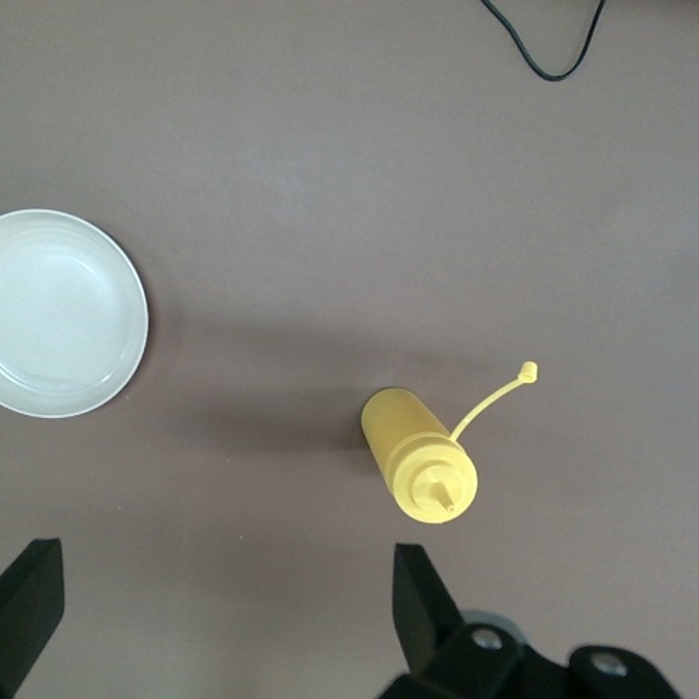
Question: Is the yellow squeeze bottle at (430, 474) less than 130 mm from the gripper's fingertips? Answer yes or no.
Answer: No.

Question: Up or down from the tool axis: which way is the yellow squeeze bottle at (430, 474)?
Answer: Down.

